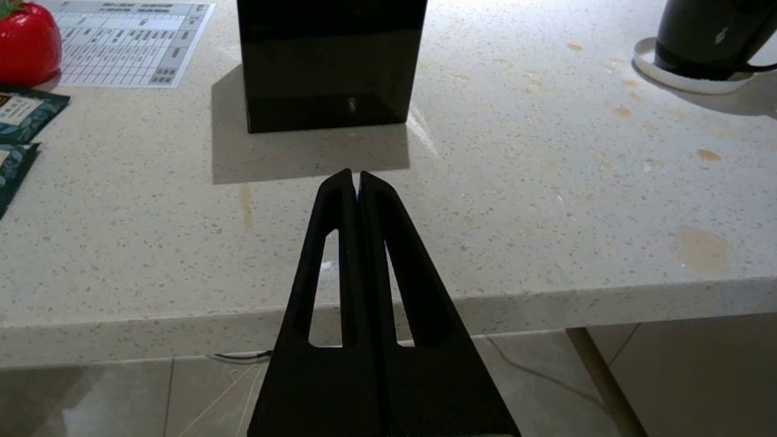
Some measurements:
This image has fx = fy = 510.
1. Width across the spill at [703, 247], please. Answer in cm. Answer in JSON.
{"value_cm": 3.5}
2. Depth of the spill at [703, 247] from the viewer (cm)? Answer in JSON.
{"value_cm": 32.7}
